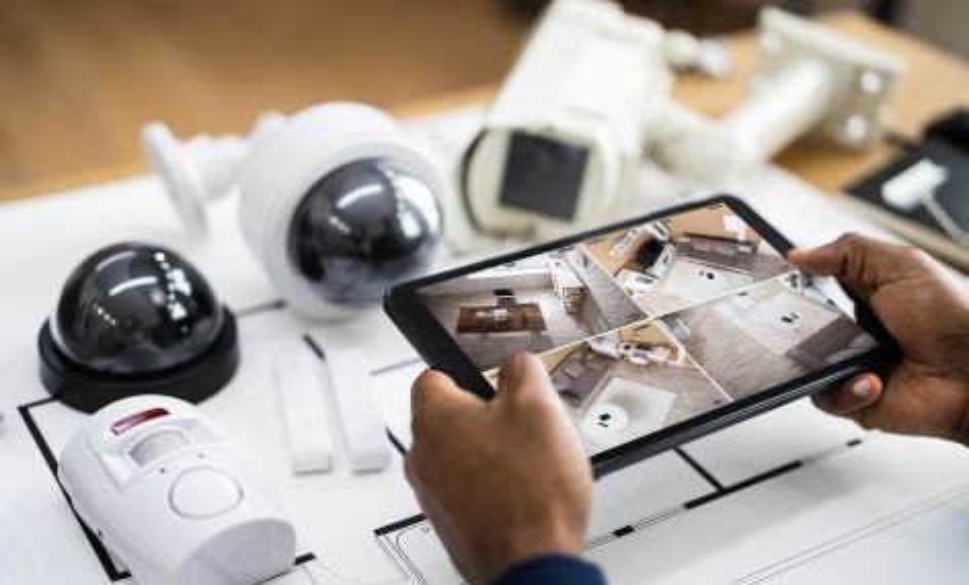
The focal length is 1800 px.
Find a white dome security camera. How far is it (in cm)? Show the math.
Position in the image: (315, 202)
Edge pixels: (146, 148), (438, 239)
Span in pixels = sqrt((438 - 146)^2 + (239 - 148)^2) = 306 px
Physical span ≈ 17.4 cm
Depth = focal length * physical span / span in pixels = 1800 * 17.4 / 306 = 102.4 cm
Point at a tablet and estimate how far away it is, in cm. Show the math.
Position in the image: (647, 327)
Edge pixels: (393, 319), (889, 339)
Span in pixels = sqrt((889 - 393)^2 + (339 - 319)^2) = 496 px
Physical span ≈ 25.7 cm
Depth = focal length * physical span / span in pixels = 1800 * 25.7 / 496 = 93.3 cm
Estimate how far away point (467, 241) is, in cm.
114.1
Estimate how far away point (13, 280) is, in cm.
108.3
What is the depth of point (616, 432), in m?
0.868
